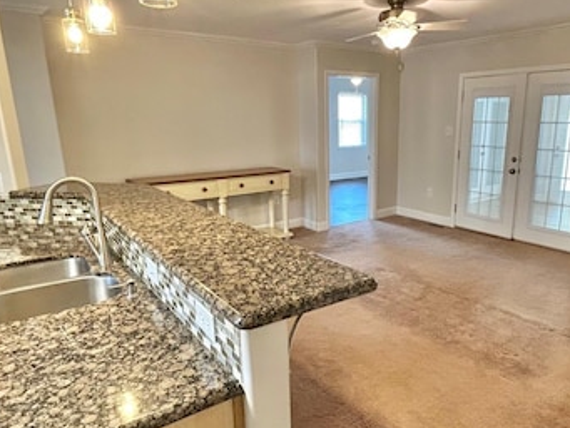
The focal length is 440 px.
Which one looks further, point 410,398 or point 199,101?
point 199,101

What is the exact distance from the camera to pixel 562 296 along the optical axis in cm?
327

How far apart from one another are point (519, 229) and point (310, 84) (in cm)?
301

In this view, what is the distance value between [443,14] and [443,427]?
10.8 ft

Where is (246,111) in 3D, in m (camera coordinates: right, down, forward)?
(-0.39, -1.19, 5.32)

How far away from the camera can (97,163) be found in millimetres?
4588

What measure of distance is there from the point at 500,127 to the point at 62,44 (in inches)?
175

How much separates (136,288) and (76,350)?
1.37ft

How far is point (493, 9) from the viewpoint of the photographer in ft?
11.4

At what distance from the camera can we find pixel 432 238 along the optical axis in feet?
16.6

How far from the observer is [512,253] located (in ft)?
14.4

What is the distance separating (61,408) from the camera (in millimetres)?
991

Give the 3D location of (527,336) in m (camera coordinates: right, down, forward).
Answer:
(1.64, 0.83, 2.72)

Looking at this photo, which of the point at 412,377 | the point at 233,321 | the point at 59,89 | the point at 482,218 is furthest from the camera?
the point at 482,218

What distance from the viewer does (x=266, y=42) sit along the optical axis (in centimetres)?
526

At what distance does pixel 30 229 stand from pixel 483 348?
271 centimetres

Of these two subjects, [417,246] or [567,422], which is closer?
[567,422]

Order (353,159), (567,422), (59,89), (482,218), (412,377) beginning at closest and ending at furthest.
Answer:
(567,422)
(412,377)
(59,89)
(482,218)
(353,159)

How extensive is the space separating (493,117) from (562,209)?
52.0 inches

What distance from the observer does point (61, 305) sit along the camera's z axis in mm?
1928

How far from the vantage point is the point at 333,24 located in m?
4.25

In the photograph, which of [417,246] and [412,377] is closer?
[412,377]

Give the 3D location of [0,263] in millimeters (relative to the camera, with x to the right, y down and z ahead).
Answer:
(-1159, 214, 2056)
